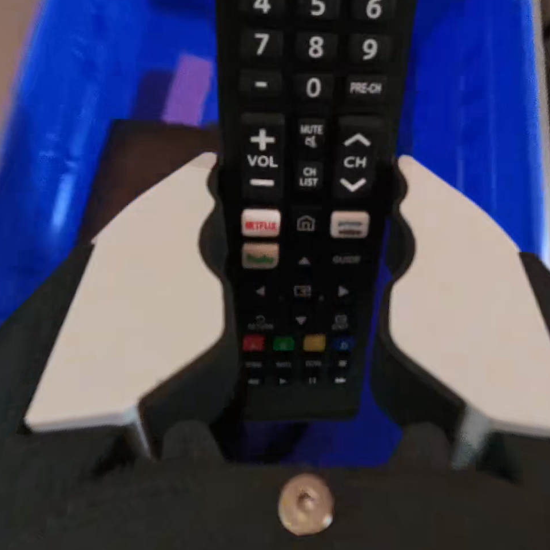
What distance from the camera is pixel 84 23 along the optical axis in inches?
7.61

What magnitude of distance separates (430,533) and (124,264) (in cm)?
6.5

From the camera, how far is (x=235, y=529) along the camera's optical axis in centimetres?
5.5

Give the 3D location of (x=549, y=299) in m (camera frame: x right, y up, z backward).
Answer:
(0.049, -0.004, -0.081)

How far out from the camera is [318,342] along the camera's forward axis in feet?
0.464

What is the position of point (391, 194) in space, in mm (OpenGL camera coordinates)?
(31, 21, -116)

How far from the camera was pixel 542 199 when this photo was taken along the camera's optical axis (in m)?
0.189

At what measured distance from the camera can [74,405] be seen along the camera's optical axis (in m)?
0.071

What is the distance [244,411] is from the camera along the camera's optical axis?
15.6 cm

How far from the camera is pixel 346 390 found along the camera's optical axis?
6.01 inches

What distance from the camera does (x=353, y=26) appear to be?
0.091 m

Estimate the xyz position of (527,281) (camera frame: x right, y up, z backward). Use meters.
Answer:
(0.048, -0.001, -0.085)

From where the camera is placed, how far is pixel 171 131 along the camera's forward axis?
24.2 centimetres
